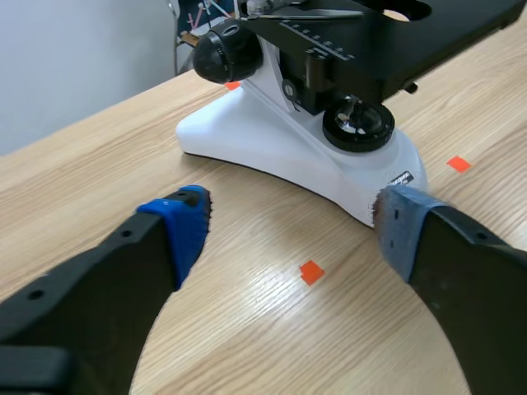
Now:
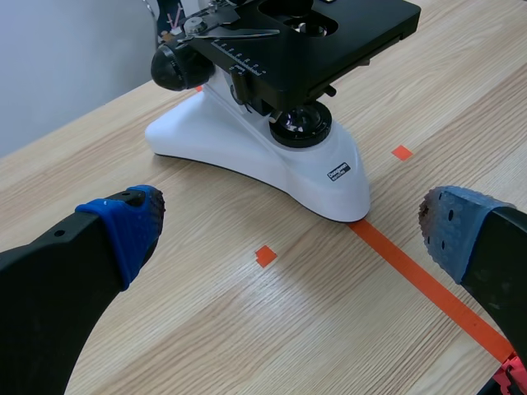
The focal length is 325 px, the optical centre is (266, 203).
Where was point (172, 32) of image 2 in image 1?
[192, 32]
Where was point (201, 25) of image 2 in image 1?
[267, 4]
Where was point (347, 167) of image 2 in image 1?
[410, 176]
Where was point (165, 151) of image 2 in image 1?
[195, 149]
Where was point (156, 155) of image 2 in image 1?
[184, 155]
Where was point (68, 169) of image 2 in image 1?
[88, 166]
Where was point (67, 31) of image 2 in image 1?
[85, 27]
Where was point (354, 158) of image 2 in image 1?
[416, 167]
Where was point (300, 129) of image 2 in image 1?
[361, 131]
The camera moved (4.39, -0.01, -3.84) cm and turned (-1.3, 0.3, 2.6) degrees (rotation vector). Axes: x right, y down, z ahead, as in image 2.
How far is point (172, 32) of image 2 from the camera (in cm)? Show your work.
In image 1: (192, 32)
Lens distortion: small
Corrected for the turn = (192, 32) rotated by (1.3, -0.3, -2.6) degrees = (181, 26)
Shift in x = 181 − 172 = 9 px, too small to triangulate
Depth ≈ 119.1 cm
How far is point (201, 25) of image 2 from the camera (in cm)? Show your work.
In image 1: (267, 4)
Lens distortion: small
Corrected for the turn = (267, 4) rotated by (1.3, -0.3, -2.6) degrees = (256, -6)
Shift in x = 256 − 201 = 55 px
Pixels from centre = 256 − 266 = -10 px
Depth = (focal length × move right − pixels from centre × move ahead) / shift = (325 × 4.39 − (-10) × (-3.84)) / 55 = (1426.75 − 38.4) / 55 = 1388.35 / 55 = 25.2 cm
